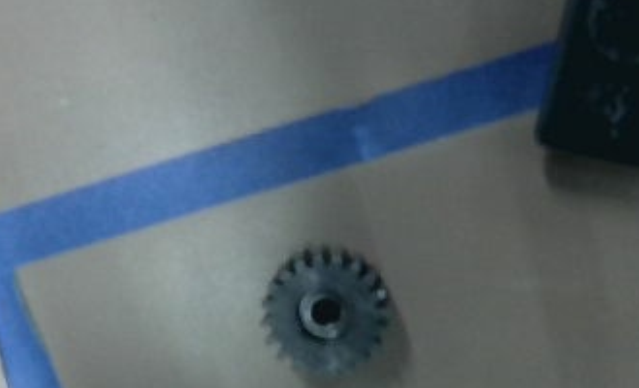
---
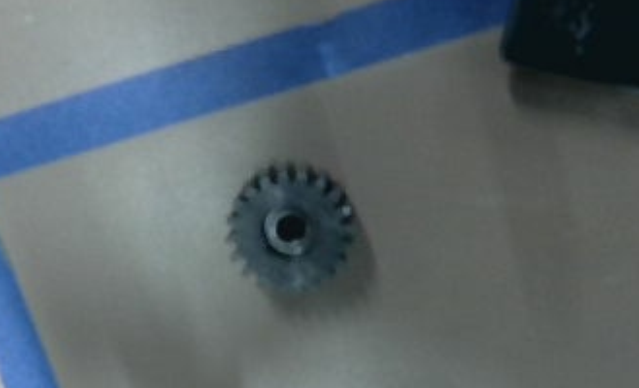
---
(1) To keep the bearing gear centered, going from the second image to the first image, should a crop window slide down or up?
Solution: Down.
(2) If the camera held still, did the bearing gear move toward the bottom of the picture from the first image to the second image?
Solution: No.
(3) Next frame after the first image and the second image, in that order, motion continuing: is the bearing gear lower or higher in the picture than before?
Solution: Higher.
